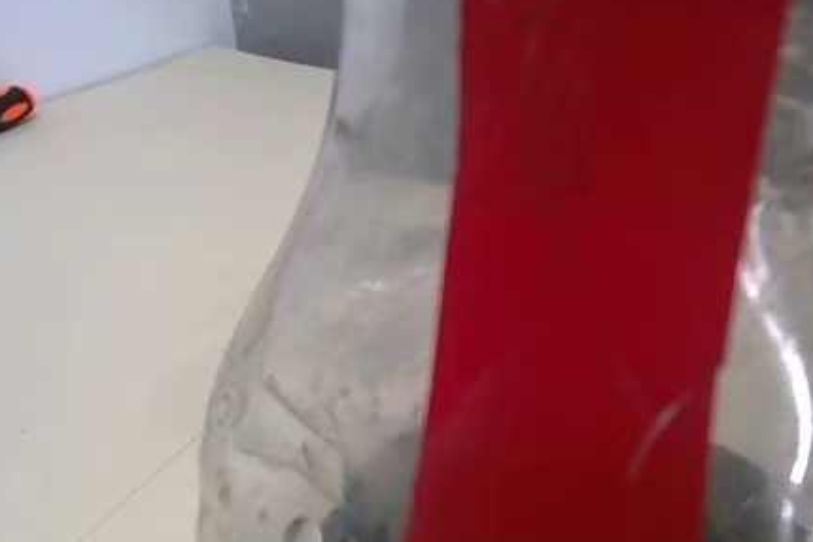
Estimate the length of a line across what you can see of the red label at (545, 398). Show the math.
True span ≈ 2.0 cm
Opposite edges: (433, 385), (707, 417)
Span in pixels = √((707 - 433)² + (417 - 385)²) = 276 px
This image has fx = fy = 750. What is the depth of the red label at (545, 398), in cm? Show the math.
Distance = focal length · true span / span in pixels = 750 · 2.0 / 276 = 5.4 cm
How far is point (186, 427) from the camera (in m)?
0.31
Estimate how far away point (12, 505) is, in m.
0.29
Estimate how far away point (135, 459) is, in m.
0.31
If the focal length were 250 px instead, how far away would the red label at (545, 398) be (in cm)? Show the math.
Distance = focal length · true span / span in pixels = 250 · 2.0 / 276 = 1.8 cm
